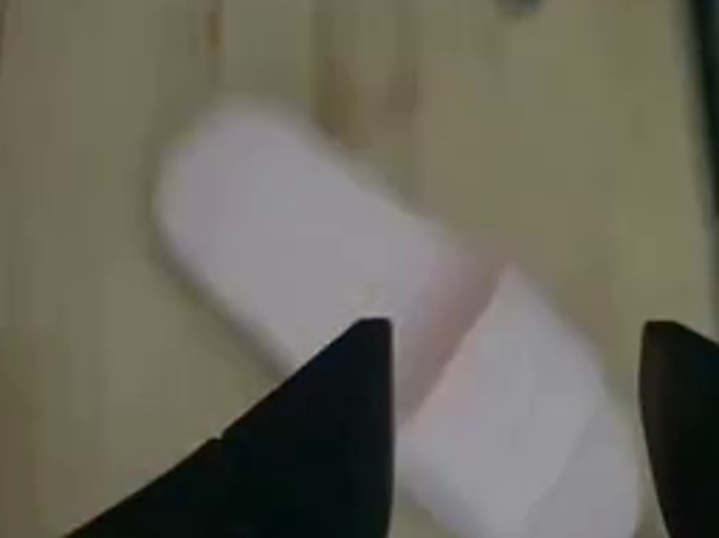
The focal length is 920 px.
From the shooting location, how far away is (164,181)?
394 mm

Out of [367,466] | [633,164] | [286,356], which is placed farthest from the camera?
[633,164]

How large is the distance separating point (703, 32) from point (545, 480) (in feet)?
0.870

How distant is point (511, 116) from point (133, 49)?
178 mm

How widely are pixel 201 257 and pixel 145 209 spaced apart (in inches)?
1.34

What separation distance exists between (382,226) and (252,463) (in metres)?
0.324

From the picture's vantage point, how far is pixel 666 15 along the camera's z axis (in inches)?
18.64

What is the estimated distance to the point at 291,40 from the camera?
42.1 cm

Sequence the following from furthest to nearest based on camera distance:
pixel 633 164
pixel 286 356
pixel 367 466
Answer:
1. pixel 633 164
2. pixel 286 356
3. pixel 367 466

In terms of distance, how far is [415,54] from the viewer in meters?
0.434

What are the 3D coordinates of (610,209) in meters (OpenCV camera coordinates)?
(0.125, -0.030, 0.444)

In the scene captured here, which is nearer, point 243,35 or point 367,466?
point 367,466

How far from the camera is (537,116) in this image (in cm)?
44.3

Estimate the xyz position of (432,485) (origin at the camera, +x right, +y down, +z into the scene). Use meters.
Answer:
(0.030, 0.086, 0.369)

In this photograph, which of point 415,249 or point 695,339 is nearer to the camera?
point 695,339

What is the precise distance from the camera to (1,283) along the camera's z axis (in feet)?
1.228

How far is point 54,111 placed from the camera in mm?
390

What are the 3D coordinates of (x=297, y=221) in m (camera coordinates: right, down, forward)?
(-0.025, -0.020, 0.385)

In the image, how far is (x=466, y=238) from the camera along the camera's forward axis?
1.389 ft

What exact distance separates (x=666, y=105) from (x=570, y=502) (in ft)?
0.699

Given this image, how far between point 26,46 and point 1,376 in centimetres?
13.7

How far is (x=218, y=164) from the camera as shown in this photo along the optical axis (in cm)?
39.1

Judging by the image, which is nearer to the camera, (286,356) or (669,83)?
(286,356)
